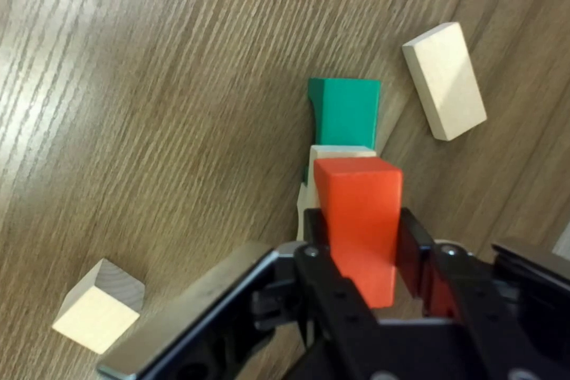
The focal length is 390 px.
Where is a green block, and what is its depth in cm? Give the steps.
Position in the image: (344, 98)
Opposite edges: (339, 144), (344, 79)
Apparent span = sqrt((344 - 339)**2 + (144 - 79)**2) = 65 px
Real span ~ 3.2 cm
Distance from the camera = focal length * real span / apparent span = 390 * 3.2 / 65 = 19.2 cm
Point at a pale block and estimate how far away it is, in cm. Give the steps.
Position in the image: (435, 51)
Opposite edges: (428, 31), (465, 131)
Apparent span = sqrt((465 - 428)**2 + (131 - 31)**2) = 107 px
Real span ~ 6.1 cm
Distance from the camera = focal length * real span / apparent span = 390 * 6.1 / 107 = 22.2 cm
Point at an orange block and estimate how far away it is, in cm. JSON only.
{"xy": [358, 181], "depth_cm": 15.3}
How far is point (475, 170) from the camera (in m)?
0.254
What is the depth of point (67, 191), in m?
0.202
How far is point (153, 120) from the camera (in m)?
0.201
